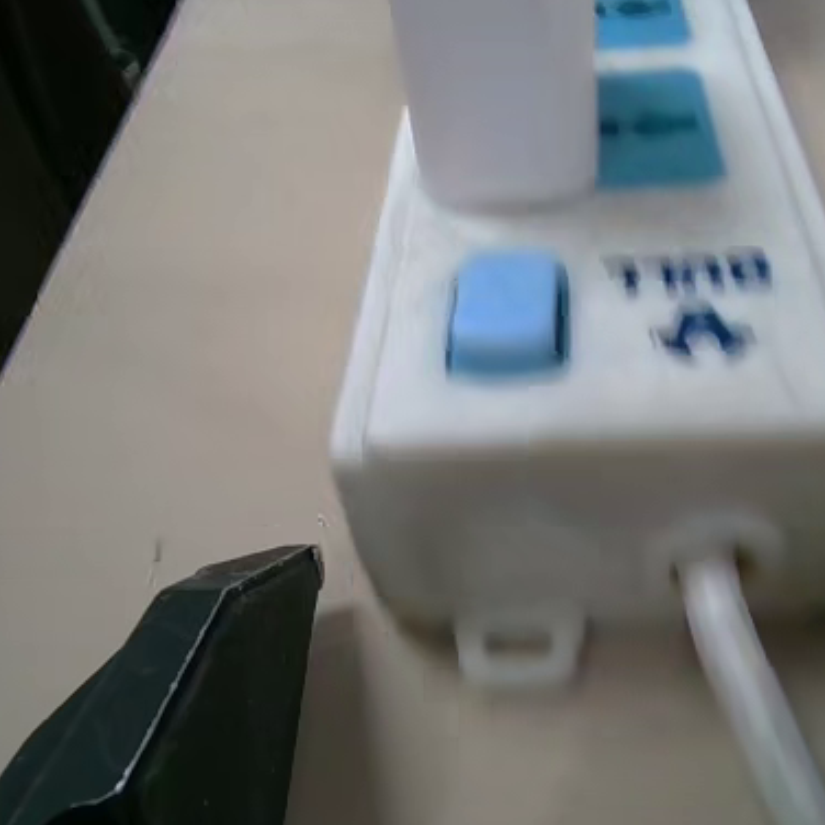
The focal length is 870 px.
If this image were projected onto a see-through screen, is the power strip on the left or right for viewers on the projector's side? Right.
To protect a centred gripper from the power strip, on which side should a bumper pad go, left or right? Right.
